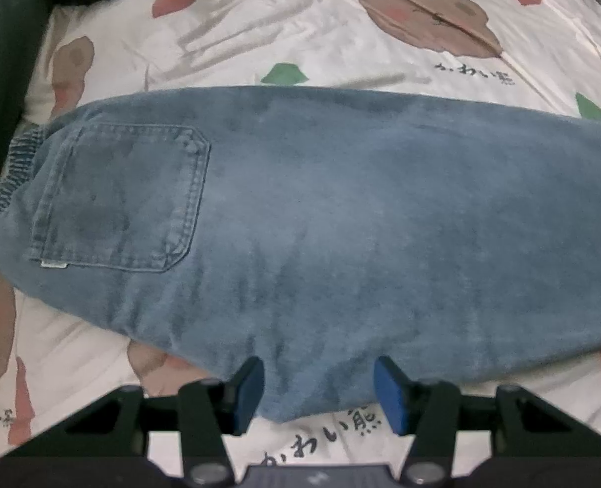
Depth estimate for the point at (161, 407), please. It's roughly 8.8 centimeters from the lens.
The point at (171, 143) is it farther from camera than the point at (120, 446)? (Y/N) Y
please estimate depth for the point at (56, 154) The depth is 28.3 centimeters.
